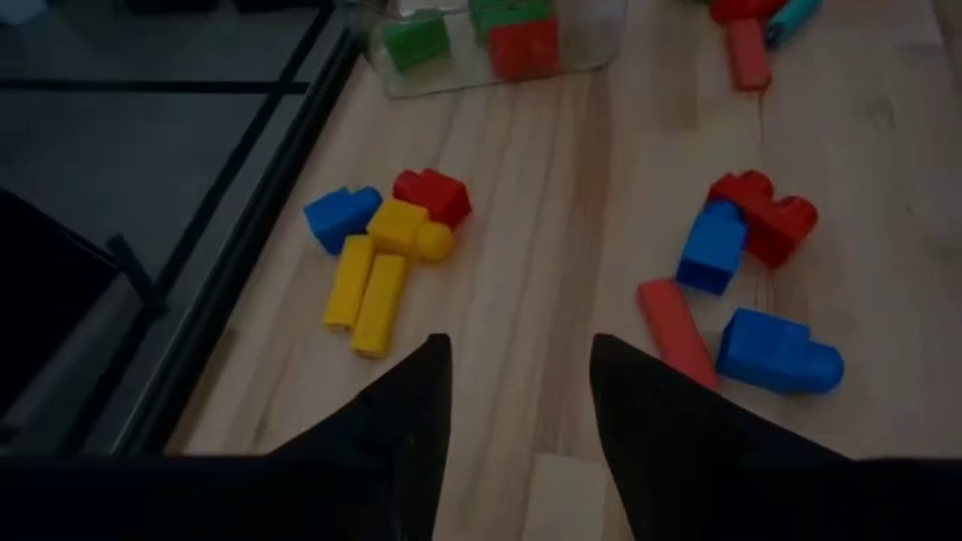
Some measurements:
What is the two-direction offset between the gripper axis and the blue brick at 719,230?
right by 5.4 inches, then down by 0.9 inches
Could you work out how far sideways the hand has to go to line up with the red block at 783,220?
right by 7.0 inches
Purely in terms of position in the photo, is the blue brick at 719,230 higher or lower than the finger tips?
higher
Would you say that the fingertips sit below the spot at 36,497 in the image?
no
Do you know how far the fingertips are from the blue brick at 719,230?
approximately 9.7 inches
